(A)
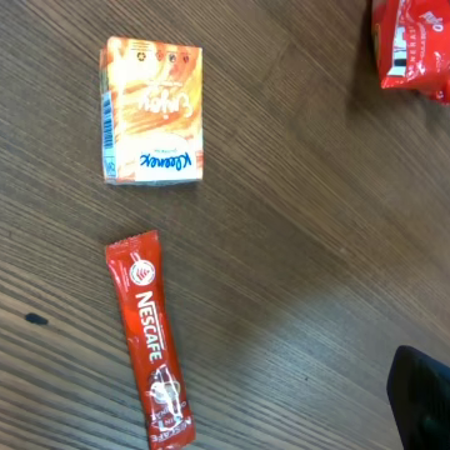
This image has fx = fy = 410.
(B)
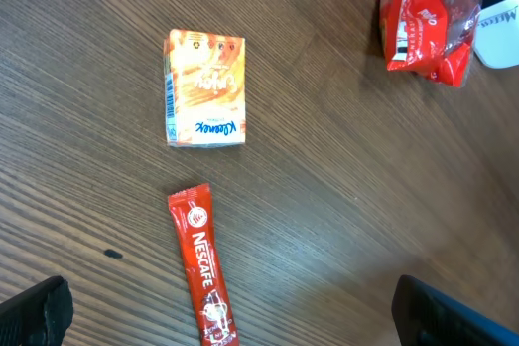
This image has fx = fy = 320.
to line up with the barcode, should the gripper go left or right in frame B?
left
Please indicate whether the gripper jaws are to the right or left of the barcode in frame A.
right
